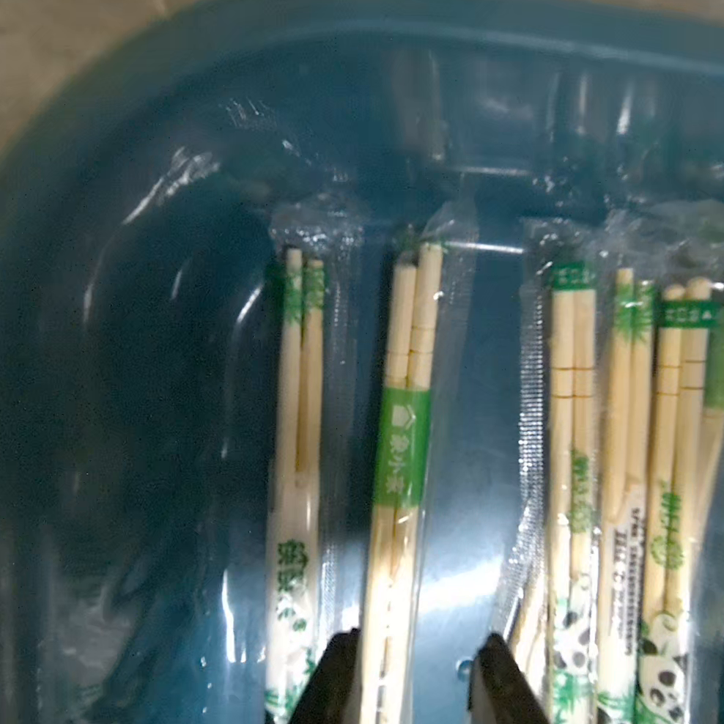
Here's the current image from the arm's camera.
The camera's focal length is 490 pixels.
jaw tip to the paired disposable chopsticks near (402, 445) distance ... 4.2cm
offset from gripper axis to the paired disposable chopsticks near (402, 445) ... left 0.1cm, up 2.4cm
